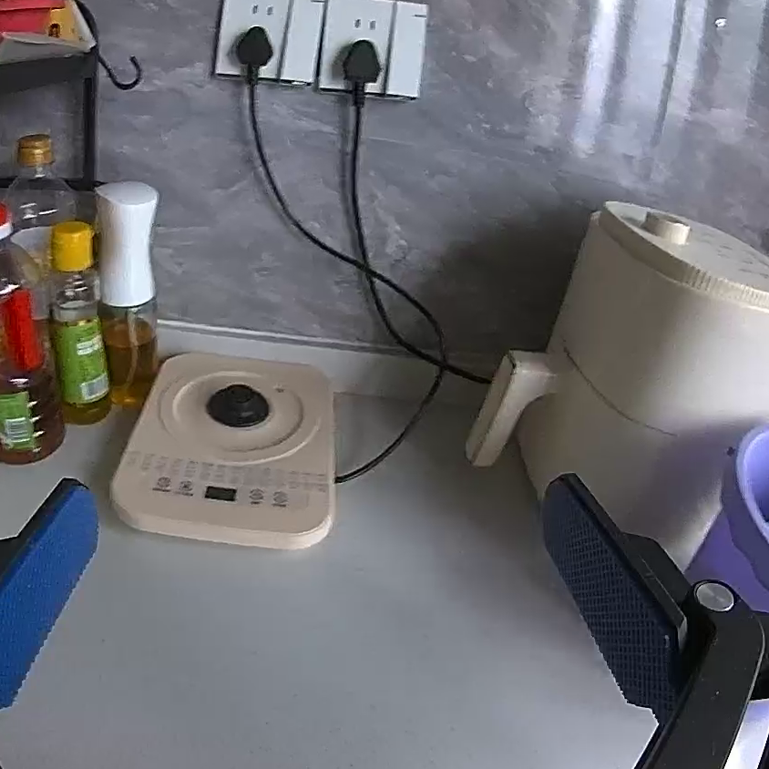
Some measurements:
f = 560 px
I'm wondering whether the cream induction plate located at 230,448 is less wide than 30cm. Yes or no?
Yes.
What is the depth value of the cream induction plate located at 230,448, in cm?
45.2cm.
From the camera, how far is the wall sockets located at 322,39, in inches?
17.0in.
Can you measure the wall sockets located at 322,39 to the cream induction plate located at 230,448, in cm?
35.3cm.
